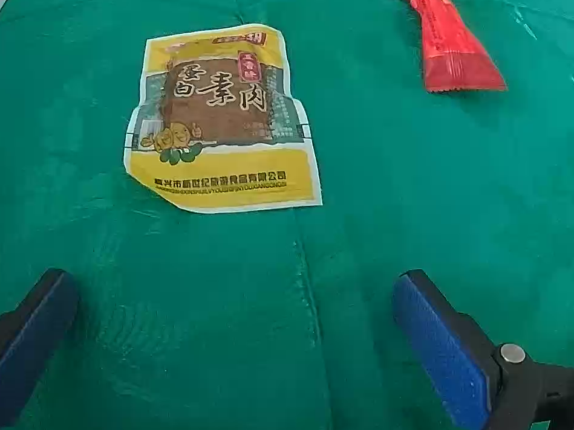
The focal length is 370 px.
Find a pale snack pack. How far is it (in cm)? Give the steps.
Location: (219, 136)
Edges: (126, 137), (304, 111)
Size in the image = sqrt((304 - 126)^2 + (137 - 111)^2) = 180 px
Real size ≈ 7.3 cm
Depth = focal length * real size / size in the image = 370 * 7.3 / 180 = 15.0 cm
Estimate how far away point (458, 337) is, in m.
0.069
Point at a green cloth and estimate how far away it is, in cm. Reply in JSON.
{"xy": [236, 381], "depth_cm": 9.3}
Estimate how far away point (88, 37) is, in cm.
18.7
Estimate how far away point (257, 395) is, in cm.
9.0
